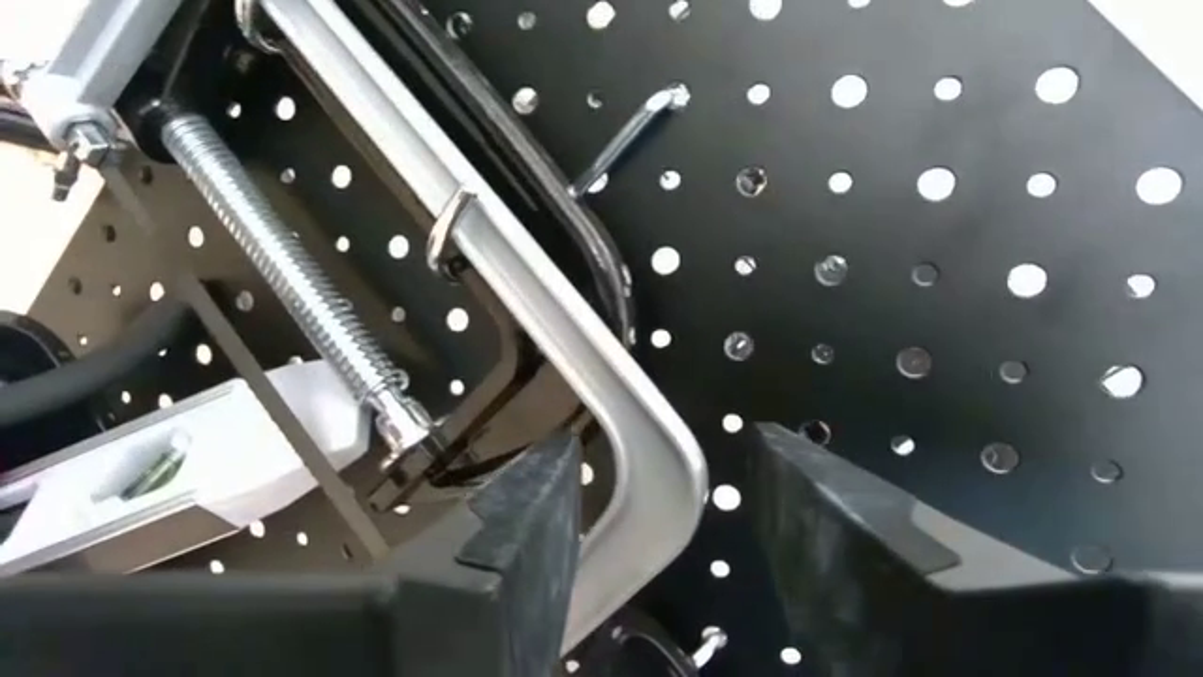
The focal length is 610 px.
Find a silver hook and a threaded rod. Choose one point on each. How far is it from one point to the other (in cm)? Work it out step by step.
Silver hook: at (630, 130), depth ~ 13.4 cm
Threaded rod: at (282, 264), depth ~ 14.3 cm
Difference in the image plane ~ 8.7 cm
Depth difference = 14.3 - 13.4 = 0.9 cm
Straight-line distance = sqrt(difference in the image plane**2 + depth difference**2) = sqrt(8.7**2 + 0.9**2) = 8.7 cm
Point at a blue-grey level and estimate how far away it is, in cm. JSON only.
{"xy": [170, 461], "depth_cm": 14.1}
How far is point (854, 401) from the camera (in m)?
0.128
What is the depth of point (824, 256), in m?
0.127
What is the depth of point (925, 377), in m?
0.123
